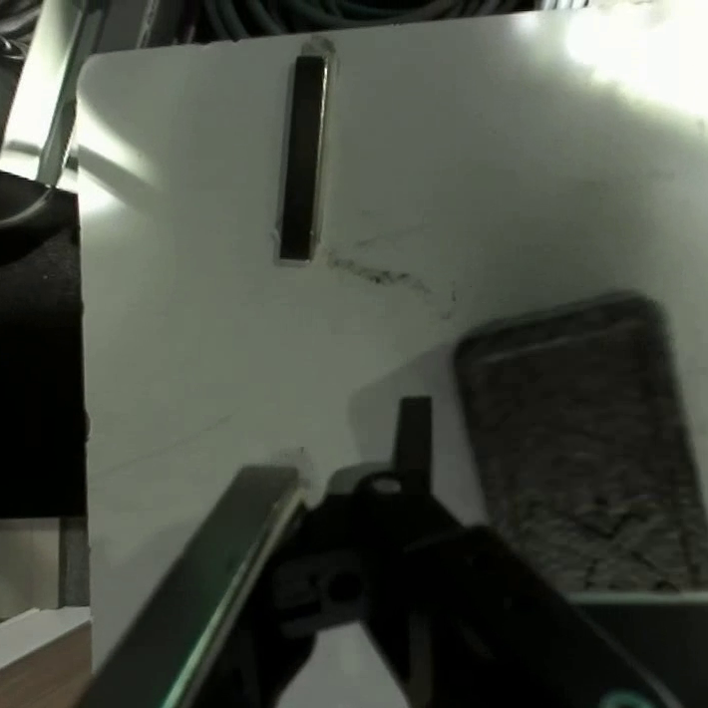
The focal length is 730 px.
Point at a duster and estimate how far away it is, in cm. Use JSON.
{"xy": [570, 370], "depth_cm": 20.8}
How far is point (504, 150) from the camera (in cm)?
21.6
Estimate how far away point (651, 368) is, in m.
0.205
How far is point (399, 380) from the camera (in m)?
0.218
